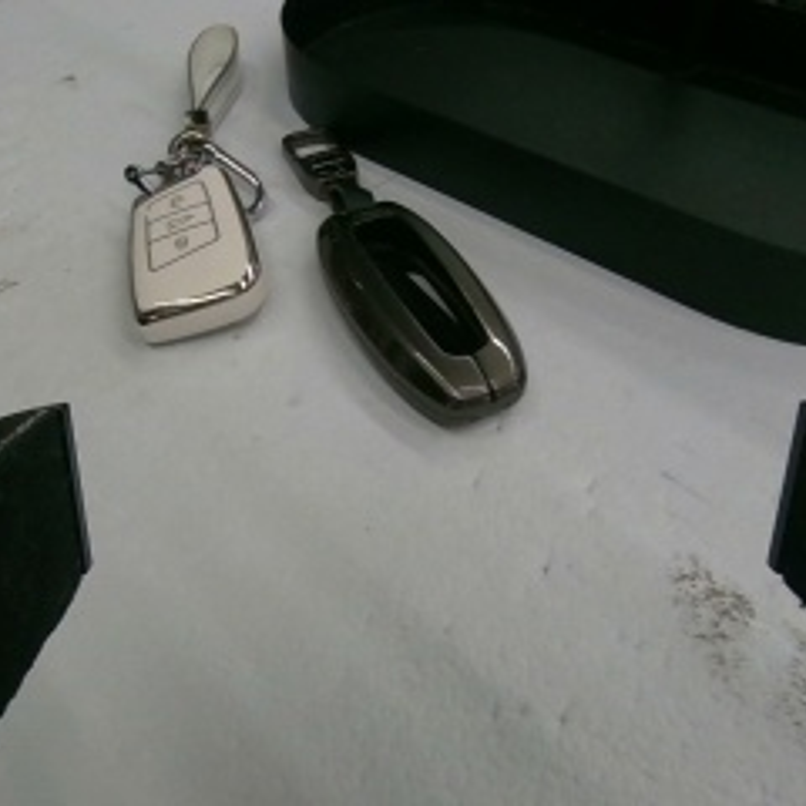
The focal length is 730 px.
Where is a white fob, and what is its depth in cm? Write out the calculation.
Location: (199, 287)
Edge pixels: (131, 269), (251, 235)
Size in the image = √((251 - 131)² + (269 - 235)²) = 125 px
Real size ≈ 3.8 cm
Distance = focal length · real size / size in the image = 730 · 3.8 / 125 = 22.2 cm
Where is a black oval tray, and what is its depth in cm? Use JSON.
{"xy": [797, 169], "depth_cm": 27.1}
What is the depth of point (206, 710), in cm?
14.5
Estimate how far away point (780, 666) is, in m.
0.152
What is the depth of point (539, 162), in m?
0.230
